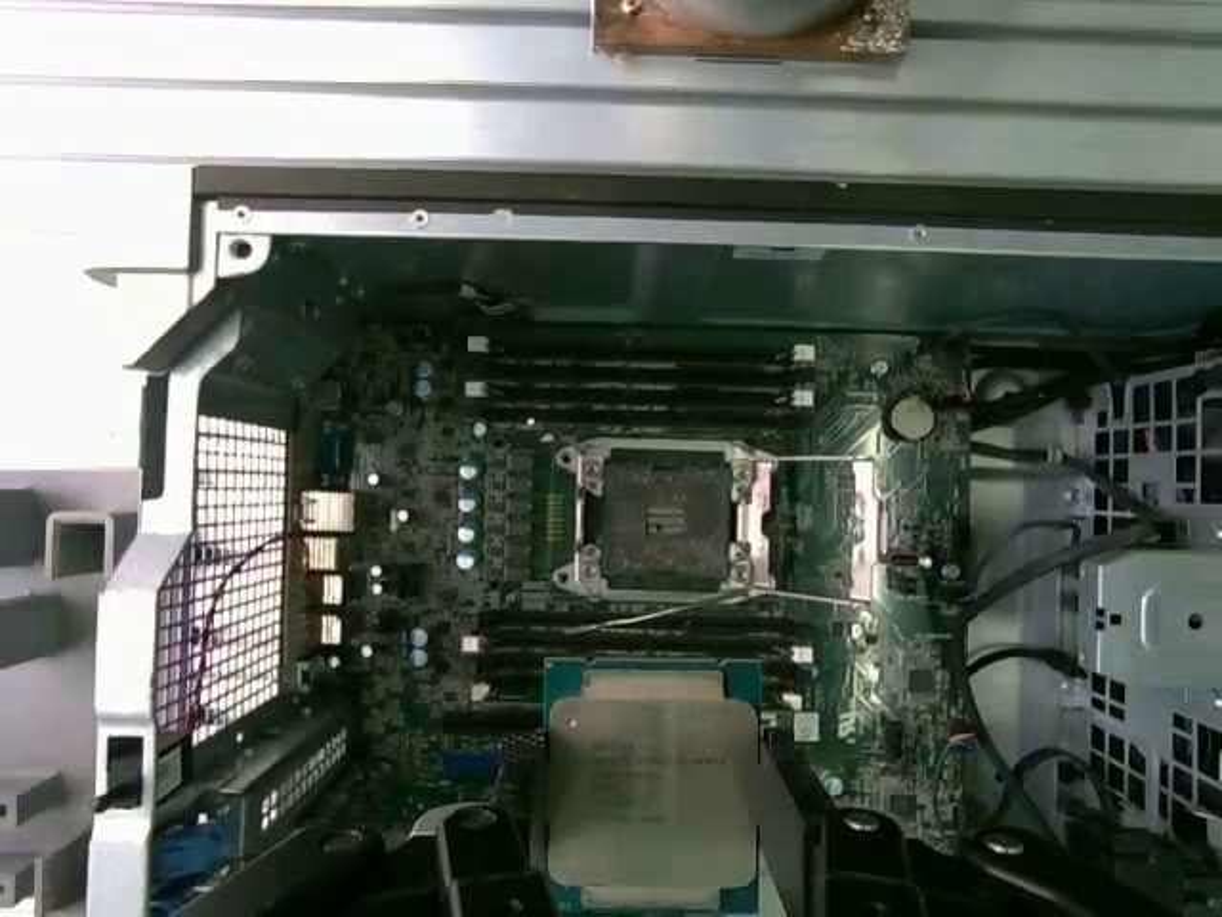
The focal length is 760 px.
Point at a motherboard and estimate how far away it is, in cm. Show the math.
Position in the image: (579, 491)
Opposite edges: (310, 568), (963, 586)
Span in pixels = sqrt((963 - 310)^2 + (586 - 568)^2) = 653 px
True span: about 29.6 cm
Depth = focal length * true span / span in pixels = 760 * 29.6 / 653 = 34.5 cm
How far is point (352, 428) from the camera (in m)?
0.356
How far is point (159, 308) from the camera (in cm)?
21.0
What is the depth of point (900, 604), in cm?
35.4
